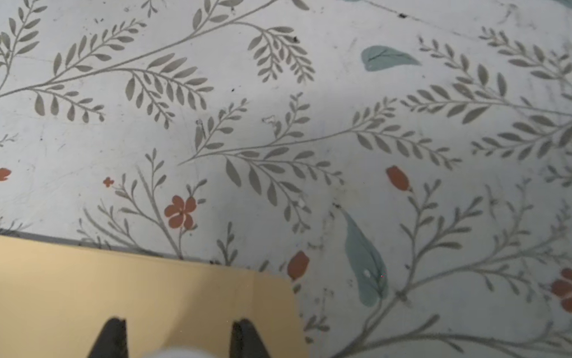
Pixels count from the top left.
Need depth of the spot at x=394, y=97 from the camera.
roughly 17.1 centimetres
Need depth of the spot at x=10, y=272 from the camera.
roughly 13.1 centimetres
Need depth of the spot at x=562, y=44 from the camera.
roughly 18.6 centimetres
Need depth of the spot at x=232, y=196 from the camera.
roughly 15.3 centimetres
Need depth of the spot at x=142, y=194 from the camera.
roughly 14.7 centimetres
